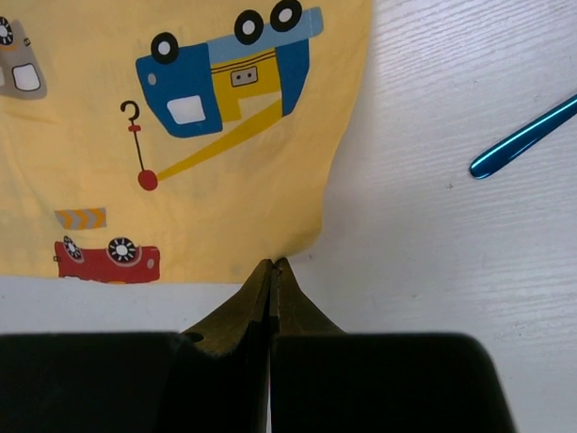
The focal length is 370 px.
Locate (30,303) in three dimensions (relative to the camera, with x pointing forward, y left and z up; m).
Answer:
(0.295, 0.207, -0.070)

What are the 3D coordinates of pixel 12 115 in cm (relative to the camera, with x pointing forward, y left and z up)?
(24.5, 18.4, 6.7)

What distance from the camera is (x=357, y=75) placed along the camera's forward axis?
0.630 feet

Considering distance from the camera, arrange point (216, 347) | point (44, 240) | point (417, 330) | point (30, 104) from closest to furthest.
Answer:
1. point (216, 347)
2. point (417, 330)
3. point (30, 104)
4. point (44, 240)

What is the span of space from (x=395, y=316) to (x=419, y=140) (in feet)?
0.331

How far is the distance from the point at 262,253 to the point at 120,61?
0.459 feet

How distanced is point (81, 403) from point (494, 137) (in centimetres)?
20.3

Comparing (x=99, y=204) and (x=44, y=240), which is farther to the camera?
(x=44, y=240)

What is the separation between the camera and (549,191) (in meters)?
0.183

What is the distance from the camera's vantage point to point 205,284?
245mm

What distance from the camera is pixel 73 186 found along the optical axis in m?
0.247

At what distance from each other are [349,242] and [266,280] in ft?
0.337

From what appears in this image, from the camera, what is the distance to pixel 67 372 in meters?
0.032

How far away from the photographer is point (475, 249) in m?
0.198

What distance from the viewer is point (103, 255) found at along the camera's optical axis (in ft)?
0.851

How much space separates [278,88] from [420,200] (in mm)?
97

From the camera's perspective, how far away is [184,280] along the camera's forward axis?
0.813 ft

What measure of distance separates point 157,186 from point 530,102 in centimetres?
20.9

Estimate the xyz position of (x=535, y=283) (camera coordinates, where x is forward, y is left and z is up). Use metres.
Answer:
(0.193, -0.130, -0.035)

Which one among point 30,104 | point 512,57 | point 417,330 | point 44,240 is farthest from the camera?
point 44,240

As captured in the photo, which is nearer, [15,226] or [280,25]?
[280,25]

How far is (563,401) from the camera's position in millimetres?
202
